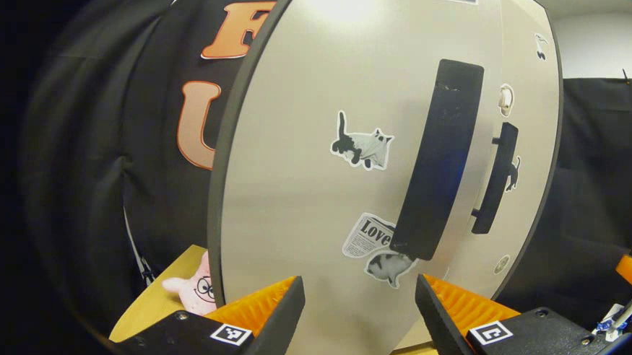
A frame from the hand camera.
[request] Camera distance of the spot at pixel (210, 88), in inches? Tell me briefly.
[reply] The distance from the camera to the spot at pixel (210, 88) is 24.8 inches.
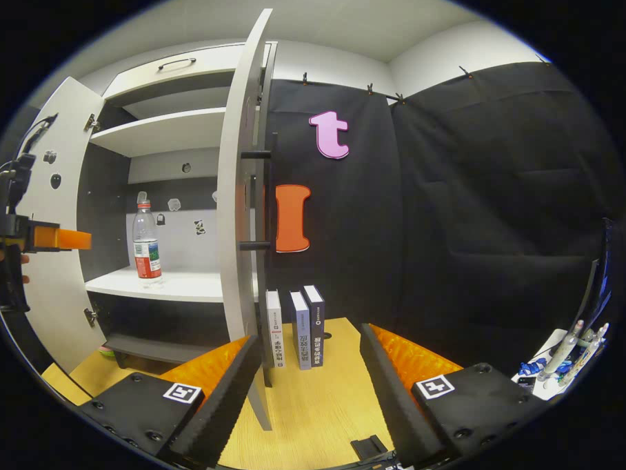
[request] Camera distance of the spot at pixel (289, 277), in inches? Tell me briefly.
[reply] The distance from the camera to the spot at pixel (289, 277) is 37.9 inches.
